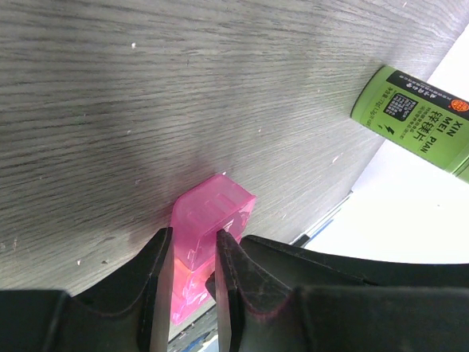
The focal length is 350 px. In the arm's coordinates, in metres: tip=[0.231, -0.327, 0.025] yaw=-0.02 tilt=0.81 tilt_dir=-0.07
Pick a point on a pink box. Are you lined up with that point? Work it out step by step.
Pink box: at (215, 207)
Going straight down, the gripper lands at: (189, 234)
Error right in the picture ≈ 0.013 m
Error up in the picture ≈ 0.010 m
Picture right, in the arm's axes = (cos(yaw), sin(yaw)) = (cos(-0.02), sin(-0.02)) = (1.000, -0.020)
Picture up, in the arm's axes = (-sin(yaw), cos(yaw)) = (0.020, 1.000)
Move = error right · picture right + error up · picture up = 0.013 · (1.000, -0.020) + 0.010 · (0.020, 1.000) = (0.013, 0.010) m
Target = tip + move = (0.231, -0.327) + (0.013, 0.010) = (0.244, -0.317) m
Distance to move = √(0.013² + 0.010²) = 0.016 m
Lined up (within 0.02 m)? 0.016 < 0.02, so yes
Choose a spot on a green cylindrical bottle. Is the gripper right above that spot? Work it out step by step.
Green cylindrical bottle: at (466, 139)
Going straight down, the gripper lands at: (189, 234)
Error right in the picture ≈ 0.195 m
Error up in the picture ≈ -0.029 m (measured parallel to the ground, though from here the point appears above the landing spot)
Picture right, in the arm's axes = (cos(yaw), sin(yaw)) = (cos(-0.02), sin(-0.02)) = (1.000, -0.020)
Picture up, in the arm's axes = (-sin(yaw), cos(yaw)) = (0.020, 1.000)
Move = error right · picture right + error up · picture up = 0.195 · (1.000, -0.020) + (-0.029) · (0.020, 1.000) = (0.194, -0.033) m
Target = tip + move = (0.231, -0.327) + (0.194, -0.033) = (0.425, -0.360) m
Distance to move = √(0.194² + (-0.033)²) = 0.197 m
Lined up (within 0.02 m)? 0.197 ≥ 0.02, so no
